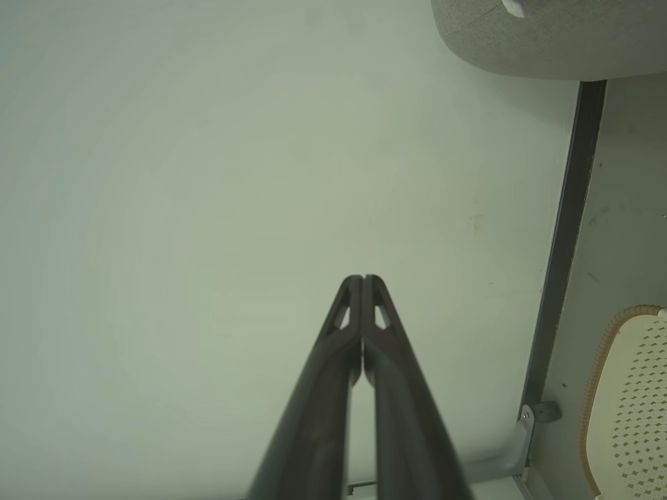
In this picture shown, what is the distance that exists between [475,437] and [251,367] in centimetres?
60.6

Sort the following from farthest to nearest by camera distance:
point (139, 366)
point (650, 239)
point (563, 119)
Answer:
point (139, 366) > point (563, 119) > point (650, 239)

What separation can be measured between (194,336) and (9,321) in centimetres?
31.4

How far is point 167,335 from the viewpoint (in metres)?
0.668

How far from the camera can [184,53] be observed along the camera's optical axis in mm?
516

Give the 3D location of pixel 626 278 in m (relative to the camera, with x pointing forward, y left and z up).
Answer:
(0.513, -0.506, -0.046)

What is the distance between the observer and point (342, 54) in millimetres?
520

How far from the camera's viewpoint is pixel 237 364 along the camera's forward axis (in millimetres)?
701

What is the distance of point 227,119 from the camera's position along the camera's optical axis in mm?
548

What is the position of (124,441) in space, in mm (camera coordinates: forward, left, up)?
(751, 458, -419)

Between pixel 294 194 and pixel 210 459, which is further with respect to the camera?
pixel 210 459

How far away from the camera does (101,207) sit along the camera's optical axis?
0.583 meters

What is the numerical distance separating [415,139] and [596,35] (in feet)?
1.054

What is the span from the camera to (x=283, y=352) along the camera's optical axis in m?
0.697

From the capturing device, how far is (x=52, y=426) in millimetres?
724

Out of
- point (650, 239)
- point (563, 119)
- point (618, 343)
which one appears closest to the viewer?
point (618, 343)

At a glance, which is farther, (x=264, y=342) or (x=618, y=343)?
(x=264, y=342)

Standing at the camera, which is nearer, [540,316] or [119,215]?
[119,215]

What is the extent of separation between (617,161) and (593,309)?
0.281m

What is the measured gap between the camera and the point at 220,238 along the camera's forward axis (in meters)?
0.612

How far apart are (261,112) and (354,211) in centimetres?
21.0

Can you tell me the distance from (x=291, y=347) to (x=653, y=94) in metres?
0.754

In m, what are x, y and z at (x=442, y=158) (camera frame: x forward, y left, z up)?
(0.575, -0.189, 0.158)
